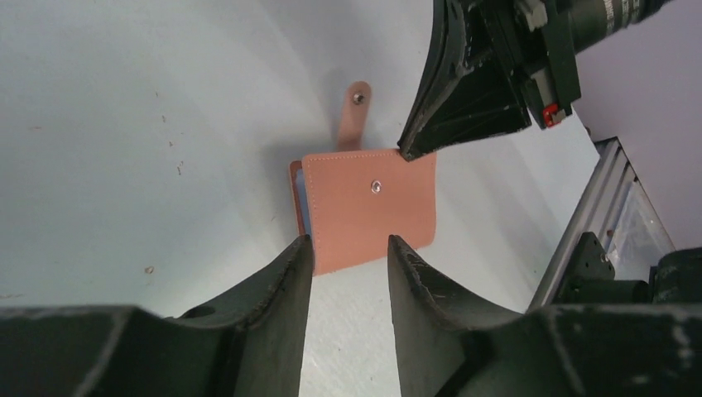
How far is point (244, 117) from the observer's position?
230 millimetres

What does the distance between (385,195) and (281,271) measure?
15.3 centimetres

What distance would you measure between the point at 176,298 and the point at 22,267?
66 mm

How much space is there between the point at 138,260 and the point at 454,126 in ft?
0.635

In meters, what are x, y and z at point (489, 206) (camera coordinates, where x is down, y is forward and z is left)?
(0.006, 0.349, -0.134)

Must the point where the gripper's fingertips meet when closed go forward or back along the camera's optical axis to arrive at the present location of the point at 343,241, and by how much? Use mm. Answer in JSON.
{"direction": "forward", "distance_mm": 80}

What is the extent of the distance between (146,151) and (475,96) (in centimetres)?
18.5

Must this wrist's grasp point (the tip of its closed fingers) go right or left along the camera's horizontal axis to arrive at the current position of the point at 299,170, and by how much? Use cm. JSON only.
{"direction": "left", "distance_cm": 3.3}

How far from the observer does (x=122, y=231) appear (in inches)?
7.14

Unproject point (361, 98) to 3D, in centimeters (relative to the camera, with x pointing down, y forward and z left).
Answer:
(-7.8, 27.2, -0.6)

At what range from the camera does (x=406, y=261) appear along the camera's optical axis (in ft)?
0.357

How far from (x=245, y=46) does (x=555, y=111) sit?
0.196 metres

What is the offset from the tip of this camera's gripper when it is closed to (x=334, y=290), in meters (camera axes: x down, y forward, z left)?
(0.044, 0.091, 0.011)

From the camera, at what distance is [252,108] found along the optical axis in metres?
0.234

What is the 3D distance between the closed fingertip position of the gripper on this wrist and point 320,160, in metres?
0.080

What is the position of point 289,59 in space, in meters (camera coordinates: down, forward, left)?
(-0.102, 0.257, 0.046)

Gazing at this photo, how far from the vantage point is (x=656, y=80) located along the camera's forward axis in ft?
1.564

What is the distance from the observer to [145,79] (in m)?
0.202

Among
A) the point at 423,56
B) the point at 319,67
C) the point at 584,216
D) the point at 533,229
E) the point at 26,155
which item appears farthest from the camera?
the point at 584,216

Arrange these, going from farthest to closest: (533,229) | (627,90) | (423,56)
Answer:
(627,90), (533,229), (423,56)

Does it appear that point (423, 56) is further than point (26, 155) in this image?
Yes

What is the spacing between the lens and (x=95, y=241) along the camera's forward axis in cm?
17.5

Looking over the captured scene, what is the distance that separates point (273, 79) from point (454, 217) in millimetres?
190

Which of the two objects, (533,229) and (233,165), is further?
(533,229)

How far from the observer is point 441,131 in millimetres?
222

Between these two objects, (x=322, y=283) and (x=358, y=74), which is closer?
(x=322, y=283)

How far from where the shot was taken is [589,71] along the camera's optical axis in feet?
1.700
